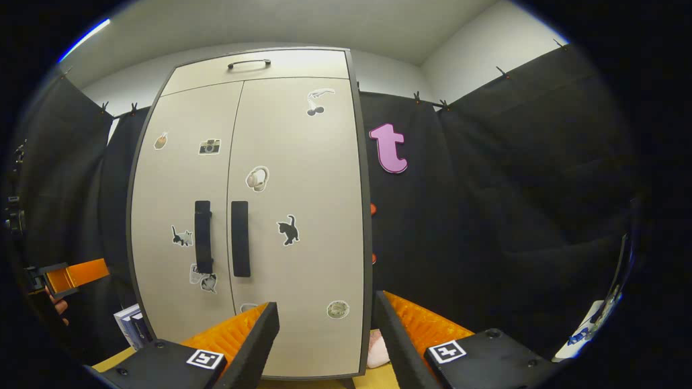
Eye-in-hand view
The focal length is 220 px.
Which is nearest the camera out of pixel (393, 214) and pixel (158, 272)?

Pixel (158, 272).

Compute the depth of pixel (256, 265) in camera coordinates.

0.361m.

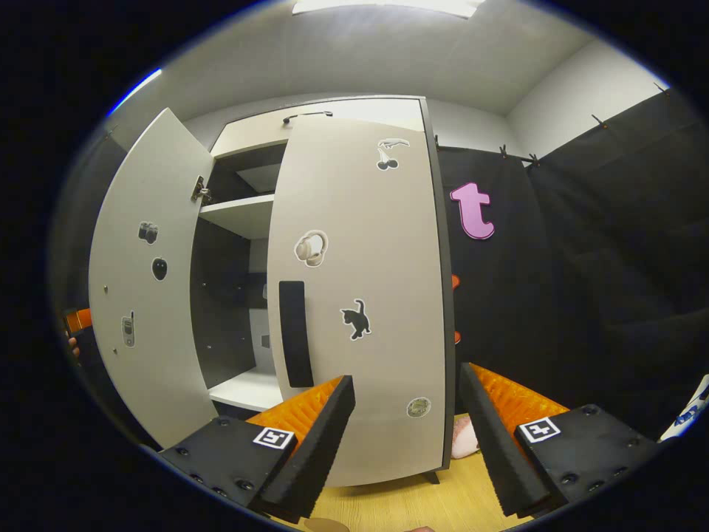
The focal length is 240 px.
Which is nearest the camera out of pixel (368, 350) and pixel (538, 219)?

Pixel (368, 350).

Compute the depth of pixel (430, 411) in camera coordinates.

0.336m.

